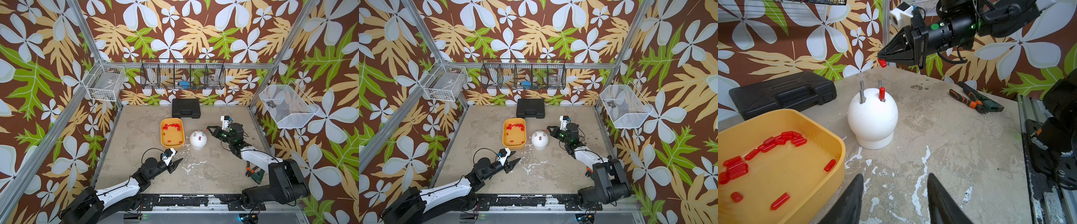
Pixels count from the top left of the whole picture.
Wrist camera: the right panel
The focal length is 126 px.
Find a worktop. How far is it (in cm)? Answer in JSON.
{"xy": [950, 145], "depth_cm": 31.7}
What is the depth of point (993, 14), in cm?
21.2
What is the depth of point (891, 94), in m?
0.510
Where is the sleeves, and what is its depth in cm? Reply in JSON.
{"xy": [783, 140], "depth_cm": 29.5}
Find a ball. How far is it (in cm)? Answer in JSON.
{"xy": [873, 120], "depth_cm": 25.4}
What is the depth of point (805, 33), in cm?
48.2
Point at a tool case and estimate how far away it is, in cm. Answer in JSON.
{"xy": [782, 93], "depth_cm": 36.2}
